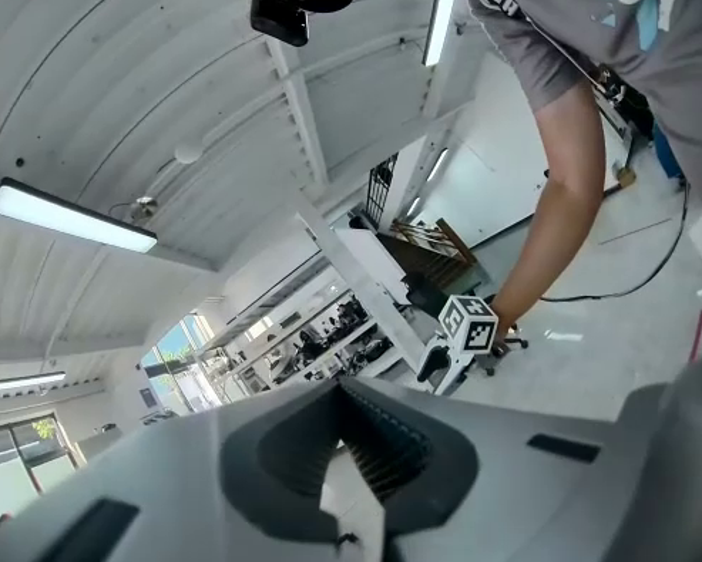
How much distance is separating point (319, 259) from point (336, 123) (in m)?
1.706

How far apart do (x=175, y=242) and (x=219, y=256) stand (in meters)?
0.896

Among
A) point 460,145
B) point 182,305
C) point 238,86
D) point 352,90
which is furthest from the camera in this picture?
point 460,145

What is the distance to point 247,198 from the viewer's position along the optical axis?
7.713 feet

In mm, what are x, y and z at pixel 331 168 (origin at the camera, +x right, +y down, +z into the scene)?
(-292, -1721, 3043)

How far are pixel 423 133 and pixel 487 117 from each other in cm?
173.4

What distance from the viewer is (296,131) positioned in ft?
6.431

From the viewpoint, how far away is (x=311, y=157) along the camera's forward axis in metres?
2.353

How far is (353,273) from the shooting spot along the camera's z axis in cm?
266.7

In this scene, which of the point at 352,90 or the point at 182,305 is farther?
the point at 182,305

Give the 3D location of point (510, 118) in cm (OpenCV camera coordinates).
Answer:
(313.7, -311.0, 304.7)

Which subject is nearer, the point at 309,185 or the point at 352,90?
the point at 352,90

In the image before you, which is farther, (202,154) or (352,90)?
(352,90)

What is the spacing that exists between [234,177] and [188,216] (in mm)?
660

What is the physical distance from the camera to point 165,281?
2390 mm

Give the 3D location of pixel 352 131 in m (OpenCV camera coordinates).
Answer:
(0.038, -2.035, 2.571)

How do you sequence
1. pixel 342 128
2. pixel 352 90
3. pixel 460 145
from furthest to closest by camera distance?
pixel 460 145 → pixel 342 128 → pixel 352 90

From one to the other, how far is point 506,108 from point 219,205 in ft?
16.885

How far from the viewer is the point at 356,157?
3.092m

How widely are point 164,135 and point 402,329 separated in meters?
2.945

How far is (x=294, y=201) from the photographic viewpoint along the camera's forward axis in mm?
2922

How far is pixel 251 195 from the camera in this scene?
2363mm

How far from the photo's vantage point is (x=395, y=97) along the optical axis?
2.402 metres
